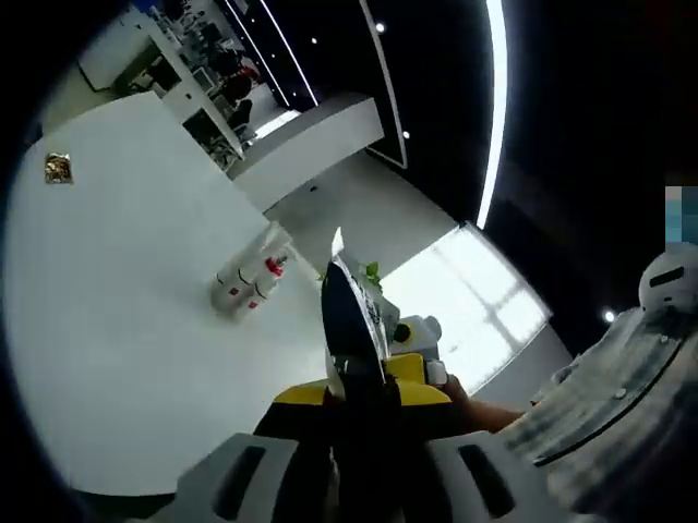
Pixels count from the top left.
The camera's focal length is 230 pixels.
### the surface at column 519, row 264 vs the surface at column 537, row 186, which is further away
Probably the surface at column 519, row 264.

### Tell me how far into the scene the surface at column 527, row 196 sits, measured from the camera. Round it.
1.8 m from the camera.

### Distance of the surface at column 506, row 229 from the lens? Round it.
I'd estimate 2.4 m.

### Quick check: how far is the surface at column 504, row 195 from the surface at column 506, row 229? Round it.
Estimated: 0.5 m.

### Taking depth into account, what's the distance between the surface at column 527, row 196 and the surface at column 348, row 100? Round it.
About 2.5 m apart.

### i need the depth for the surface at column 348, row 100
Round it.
Around 2.4 m.

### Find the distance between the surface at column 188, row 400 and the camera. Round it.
It's 0.2 m away.

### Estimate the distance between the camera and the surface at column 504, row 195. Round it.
Roughly 2.1 m from the viewpoint.

